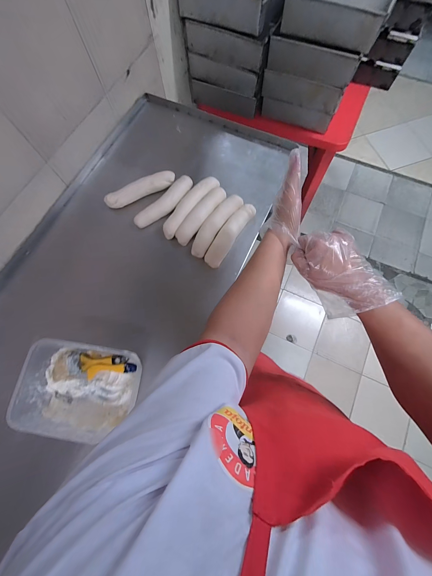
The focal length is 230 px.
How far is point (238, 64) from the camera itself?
91.7 centimetres

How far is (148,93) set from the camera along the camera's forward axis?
0.903 metres

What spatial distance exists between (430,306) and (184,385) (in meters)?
1.883

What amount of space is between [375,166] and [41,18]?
2.300m

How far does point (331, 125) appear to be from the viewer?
1056 mm

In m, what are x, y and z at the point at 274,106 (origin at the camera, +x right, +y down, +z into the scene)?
(0.265, -0.823, 1.049)

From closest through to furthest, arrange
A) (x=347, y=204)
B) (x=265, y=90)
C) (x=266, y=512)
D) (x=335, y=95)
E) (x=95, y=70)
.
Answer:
1. (x=266, y=512)
2. (x=95, y=70)
3. (x=335, y=95)
4. (x=265, y=90)
5. (x=347, y=204)

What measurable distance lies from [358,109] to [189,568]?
5.152ft

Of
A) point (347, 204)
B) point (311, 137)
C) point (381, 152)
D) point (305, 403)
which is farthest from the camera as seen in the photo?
point (381, 152)

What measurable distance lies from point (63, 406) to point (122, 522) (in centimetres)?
58.1

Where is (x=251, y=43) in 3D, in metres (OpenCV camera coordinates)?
(0.129, -0.885, 0.839)

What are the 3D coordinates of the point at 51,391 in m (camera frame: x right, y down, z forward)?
(-0.420, 0.265, 0.592)

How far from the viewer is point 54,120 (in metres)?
0.656

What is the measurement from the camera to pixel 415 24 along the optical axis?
0.983 meters

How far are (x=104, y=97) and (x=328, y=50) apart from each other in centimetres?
77.1

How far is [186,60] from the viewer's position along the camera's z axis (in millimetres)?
1015

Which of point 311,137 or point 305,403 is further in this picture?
point 311,137

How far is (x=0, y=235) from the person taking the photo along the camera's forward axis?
2.139ft

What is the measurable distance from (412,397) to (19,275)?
3.276 feet

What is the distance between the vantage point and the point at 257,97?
1008 mm

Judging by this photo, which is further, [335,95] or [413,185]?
[413,185]

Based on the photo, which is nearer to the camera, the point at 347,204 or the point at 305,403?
the point at 305,403

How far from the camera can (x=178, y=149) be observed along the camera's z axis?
0.845m
